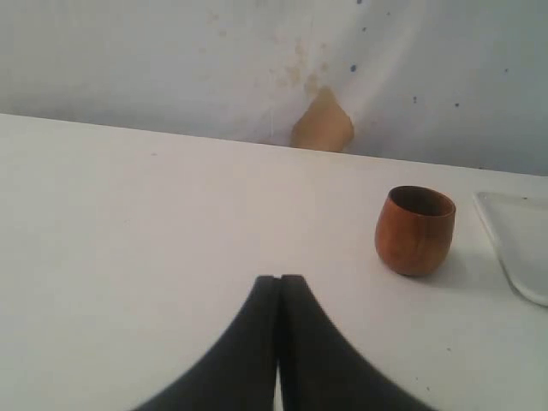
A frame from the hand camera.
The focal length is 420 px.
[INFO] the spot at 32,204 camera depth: 50.8 cm.
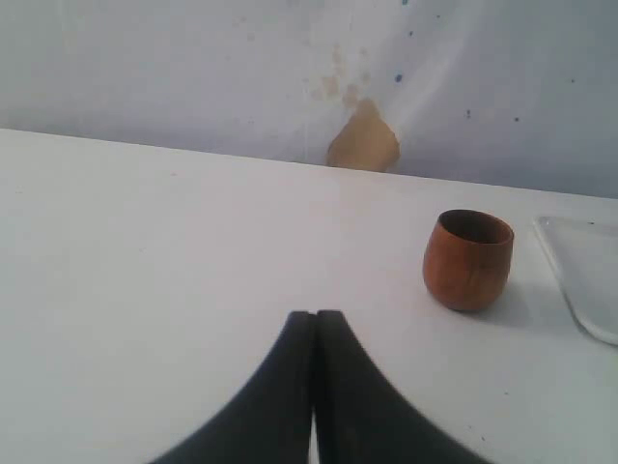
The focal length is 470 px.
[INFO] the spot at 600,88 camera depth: 55.5 cm.
